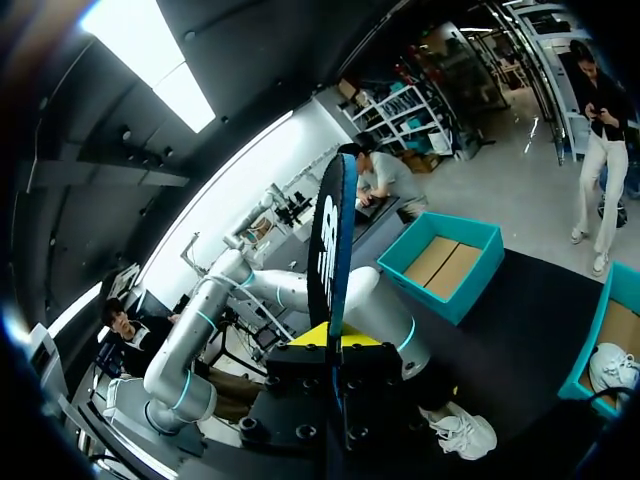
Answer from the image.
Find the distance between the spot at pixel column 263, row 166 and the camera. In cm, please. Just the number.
421.4

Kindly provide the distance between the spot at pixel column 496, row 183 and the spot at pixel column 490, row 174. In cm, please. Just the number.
24.7

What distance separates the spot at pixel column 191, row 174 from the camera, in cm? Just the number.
371.5

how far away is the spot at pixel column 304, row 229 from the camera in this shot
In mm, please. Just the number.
2067

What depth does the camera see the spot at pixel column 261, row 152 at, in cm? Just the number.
413.3

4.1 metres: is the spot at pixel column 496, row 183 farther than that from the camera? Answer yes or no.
no

